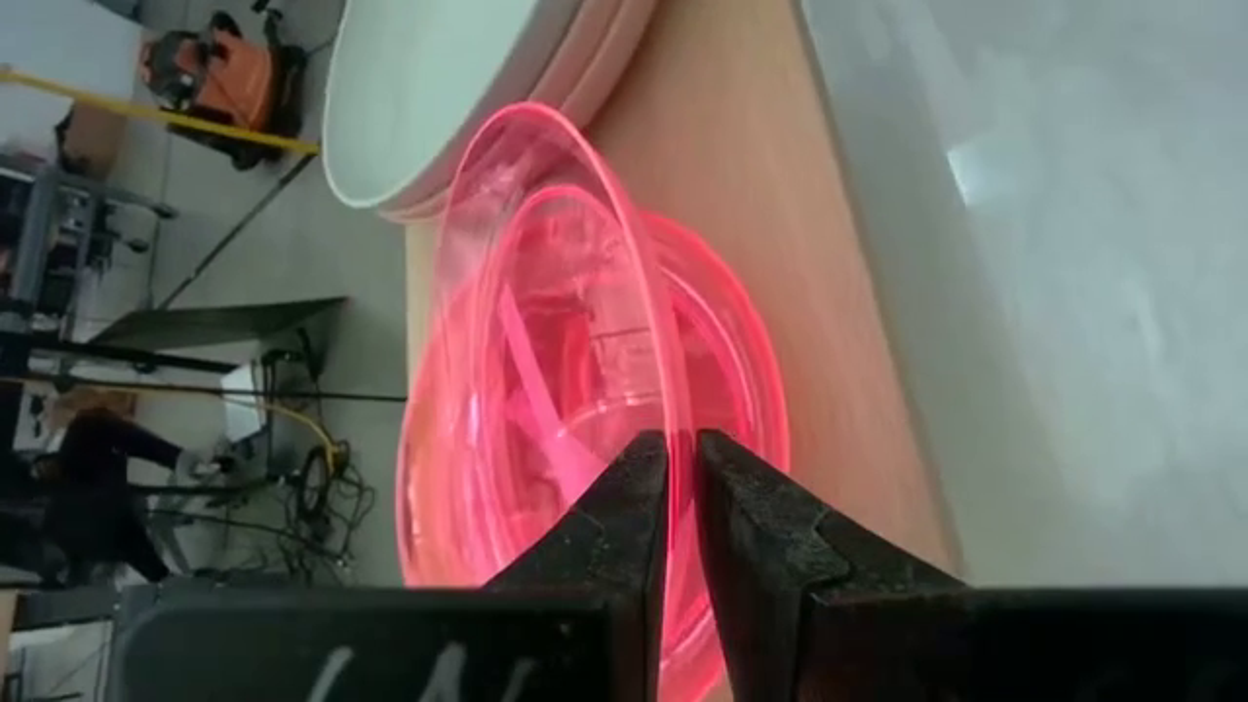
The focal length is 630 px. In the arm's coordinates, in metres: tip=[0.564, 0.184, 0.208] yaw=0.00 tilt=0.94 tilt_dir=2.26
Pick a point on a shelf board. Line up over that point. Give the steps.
Shelf board: at (780, 234)
Spot straight below the gripper: (979, 522)
Offset right in the image ≈ -0.002 m
Offset up in the image ≈ 0.066 m
Image right, in the arm's axes = (cos(yaw), sin(yaw)) = (cos(0.00), sin(0.00)) = (1.000, 0.000)
Image up, in the arm's axes = (-sin(yaw), cos(yaw)) = (0.000, 1.000)
Move = offset right × image right + offset up × image up = -0.002 × (1.000, 0.000) + 0.066 × (0.000, 1.000) = (-0.002, 0.066) m
Target = tip + move = (0.564, 0.184) + (-0.002, 0.066) = (0.562, 0.250) m
Distance to move = √((-0.002)² + 0.066²) = 0.066 m
Already lined up (within 0.02 m)? 0.066 ≥ 0.02, so no
